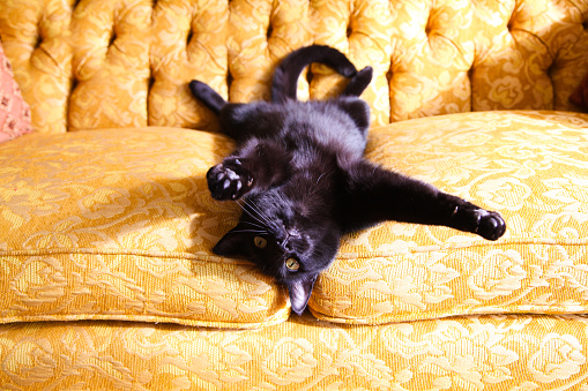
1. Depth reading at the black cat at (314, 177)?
60 centimeters.
